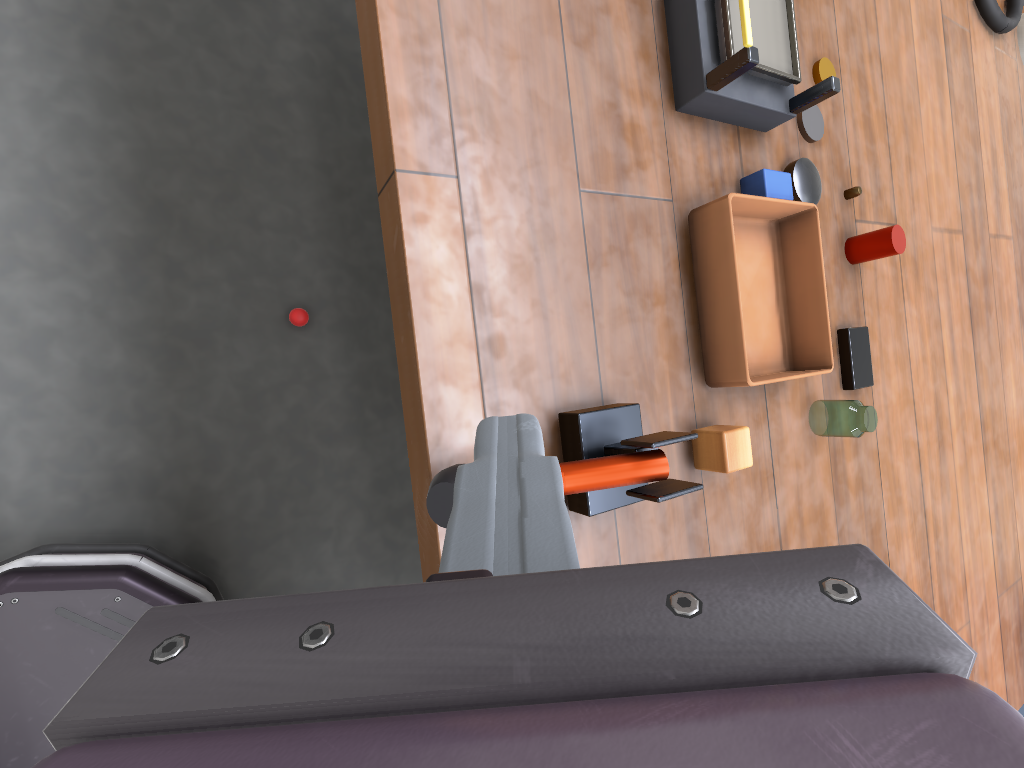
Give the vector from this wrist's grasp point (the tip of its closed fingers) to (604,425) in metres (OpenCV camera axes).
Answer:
(0.091, 0.021, 0.313)

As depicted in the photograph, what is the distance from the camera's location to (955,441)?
0.939 meters

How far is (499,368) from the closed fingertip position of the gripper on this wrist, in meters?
0.301

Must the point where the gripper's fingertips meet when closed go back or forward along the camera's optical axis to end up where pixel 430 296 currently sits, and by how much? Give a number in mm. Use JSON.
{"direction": "forward", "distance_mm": 268}

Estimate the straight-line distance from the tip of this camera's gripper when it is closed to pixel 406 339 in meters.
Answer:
0.299

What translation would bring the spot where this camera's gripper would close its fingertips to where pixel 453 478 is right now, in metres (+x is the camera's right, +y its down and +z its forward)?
(-0.044, 0.053, 0.209)

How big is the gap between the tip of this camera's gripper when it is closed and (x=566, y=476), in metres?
0.251

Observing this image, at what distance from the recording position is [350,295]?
1176 mm

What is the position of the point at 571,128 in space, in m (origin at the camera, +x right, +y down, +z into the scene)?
(0.063, -0.270, 0.514)

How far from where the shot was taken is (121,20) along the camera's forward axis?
3.210ft

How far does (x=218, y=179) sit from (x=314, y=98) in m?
0.306

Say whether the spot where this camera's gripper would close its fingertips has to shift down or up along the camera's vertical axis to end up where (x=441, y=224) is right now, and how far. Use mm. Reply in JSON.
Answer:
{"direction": "up", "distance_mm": 163}

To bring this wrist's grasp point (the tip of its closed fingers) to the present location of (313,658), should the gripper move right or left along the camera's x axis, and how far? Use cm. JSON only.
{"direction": "left", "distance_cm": 2.5}

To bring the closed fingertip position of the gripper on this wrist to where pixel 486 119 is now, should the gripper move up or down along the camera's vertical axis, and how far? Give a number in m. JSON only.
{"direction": "up", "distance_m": 0.272}

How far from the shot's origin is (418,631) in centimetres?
6.6

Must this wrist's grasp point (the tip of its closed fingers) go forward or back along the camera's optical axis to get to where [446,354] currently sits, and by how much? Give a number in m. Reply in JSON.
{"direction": "forward", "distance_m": 0.273}

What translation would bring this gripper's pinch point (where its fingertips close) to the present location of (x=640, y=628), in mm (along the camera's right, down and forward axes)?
(17, 12, -100)

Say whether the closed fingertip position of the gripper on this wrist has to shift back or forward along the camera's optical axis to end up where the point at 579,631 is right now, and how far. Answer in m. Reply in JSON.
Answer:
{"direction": "back", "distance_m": 0.099}

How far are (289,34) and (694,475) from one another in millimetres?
1303

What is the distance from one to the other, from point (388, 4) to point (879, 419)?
0.897 meters
